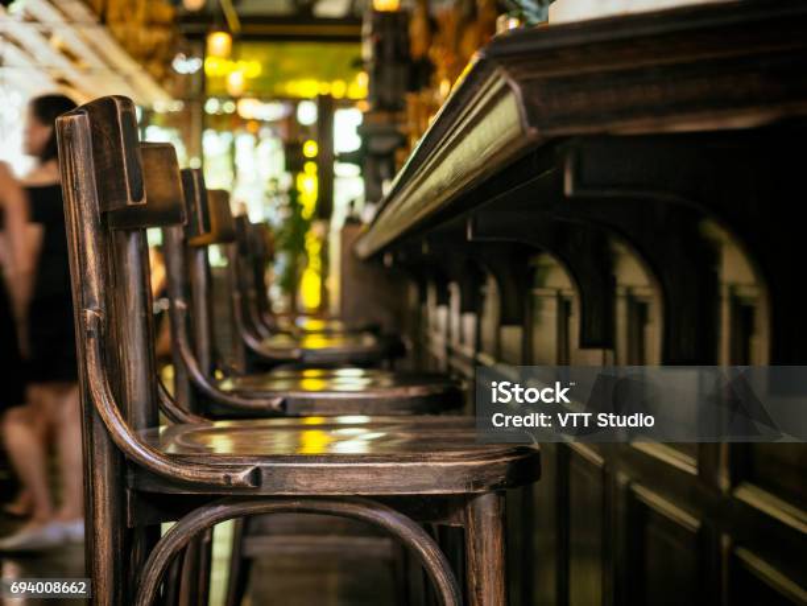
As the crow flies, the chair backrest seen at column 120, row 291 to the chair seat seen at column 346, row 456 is 34 centimetres.
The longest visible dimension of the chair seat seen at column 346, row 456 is 39 centimetres.
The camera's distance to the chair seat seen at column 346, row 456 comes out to 162 centimetres.
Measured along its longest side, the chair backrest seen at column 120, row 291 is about 42 centimetres.
